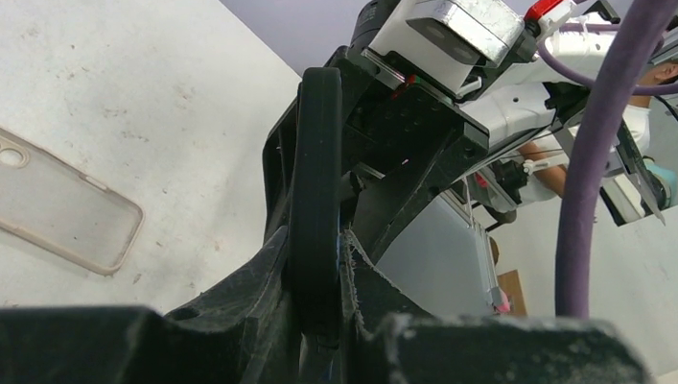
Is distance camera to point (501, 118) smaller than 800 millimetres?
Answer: Yes.
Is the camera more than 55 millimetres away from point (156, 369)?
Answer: No.
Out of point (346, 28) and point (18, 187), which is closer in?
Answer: Point (18, 187).
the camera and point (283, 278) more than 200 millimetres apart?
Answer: No.
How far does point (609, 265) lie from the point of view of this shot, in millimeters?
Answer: Approximately 2557 millimetres.
